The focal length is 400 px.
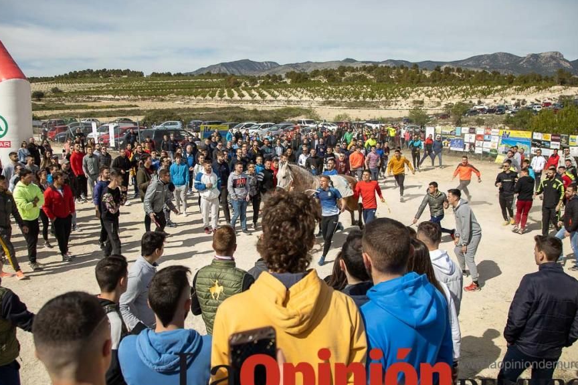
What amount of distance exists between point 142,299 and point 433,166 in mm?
17920

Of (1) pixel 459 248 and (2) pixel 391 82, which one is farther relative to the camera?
(2) pixel 391 82

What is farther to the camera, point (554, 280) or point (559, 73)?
point (559, 73)

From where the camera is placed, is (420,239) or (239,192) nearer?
(420,239)

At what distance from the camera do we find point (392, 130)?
2564 centimetres

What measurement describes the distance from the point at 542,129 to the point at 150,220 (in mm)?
21766

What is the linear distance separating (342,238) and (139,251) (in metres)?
4.39

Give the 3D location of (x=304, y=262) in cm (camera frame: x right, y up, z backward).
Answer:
(8, -36, -208)

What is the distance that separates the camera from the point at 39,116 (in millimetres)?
43871

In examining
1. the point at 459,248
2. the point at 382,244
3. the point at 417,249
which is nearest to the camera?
the point at 382,244

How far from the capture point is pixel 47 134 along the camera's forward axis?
2639 cm

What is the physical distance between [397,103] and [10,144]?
174ft

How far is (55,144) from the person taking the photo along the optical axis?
1013 inches

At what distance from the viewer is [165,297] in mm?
2433

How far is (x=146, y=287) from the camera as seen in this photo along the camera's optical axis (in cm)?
387

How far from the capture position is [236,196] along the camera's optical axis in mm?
9280

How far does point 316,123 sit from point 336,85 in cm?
4402

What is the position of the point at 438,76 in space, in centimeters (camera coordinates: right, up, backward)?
(2713, 2108, -7339)

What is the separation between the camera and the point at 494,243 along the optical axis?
29.5 ft

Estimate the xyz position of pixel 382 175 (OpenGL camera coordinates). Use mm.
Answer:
(3924, 720, -17010)

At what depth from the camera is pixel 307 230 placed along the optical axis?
2.16m

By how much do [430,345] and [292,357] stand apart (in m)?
0.84

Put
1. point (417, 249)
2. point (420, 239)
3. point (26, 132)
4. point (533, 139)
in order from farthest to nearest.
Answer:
point (533, 139) > point (26, 132) > point (420, 239) > point (417, 249)
